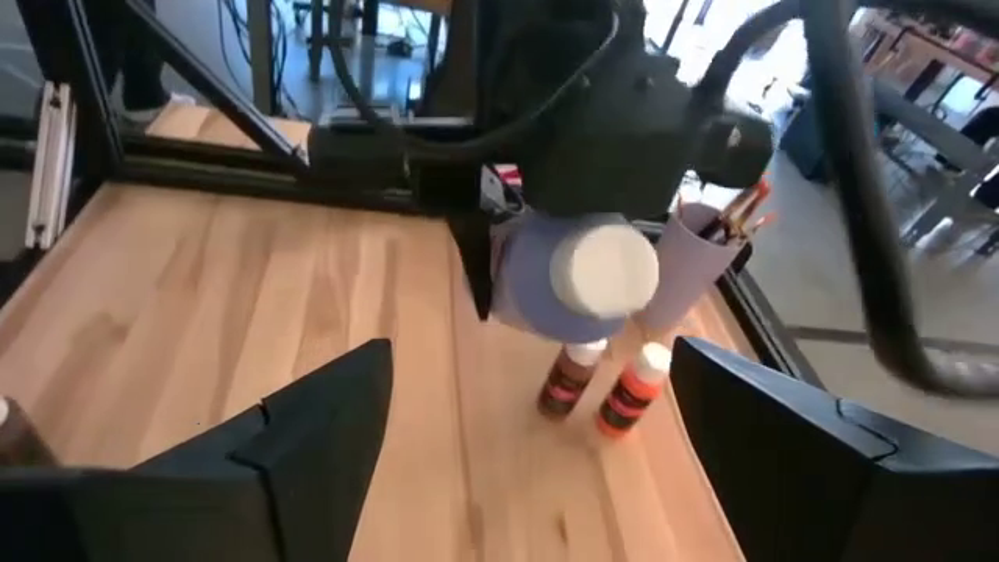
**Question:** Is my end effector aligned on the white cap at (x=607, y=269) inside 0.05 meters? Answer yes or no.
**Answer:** yes

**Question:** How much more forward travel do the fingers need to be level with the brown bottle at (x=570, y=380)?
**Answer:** 26.0 centimeters

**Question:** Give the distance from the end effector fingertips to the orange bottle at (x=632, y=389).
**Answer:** 32.4 centimeters

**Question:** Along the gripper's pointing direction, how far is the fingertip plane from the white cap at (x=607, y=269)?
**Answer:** 4.6 centimeters

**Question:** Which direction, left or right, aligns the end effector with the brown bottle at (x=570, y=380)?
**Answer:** right

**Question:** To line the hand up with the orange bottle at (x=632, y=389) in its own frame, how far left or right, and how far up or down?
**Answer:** 9.9 centimeters right, 17.3 centimeters down

